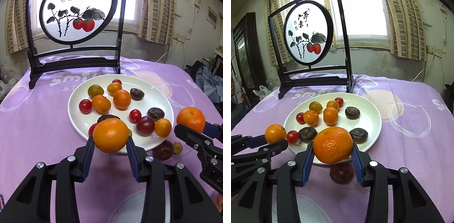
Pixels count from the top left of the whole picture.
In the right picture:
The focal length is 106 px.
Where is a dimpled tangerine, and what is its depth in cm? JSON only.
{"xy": [333, 145], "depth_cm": 9.7}
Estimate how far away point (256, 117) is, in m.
0.37
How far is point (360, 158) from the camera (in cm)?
8.6
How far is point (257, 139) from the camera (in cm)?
14.4
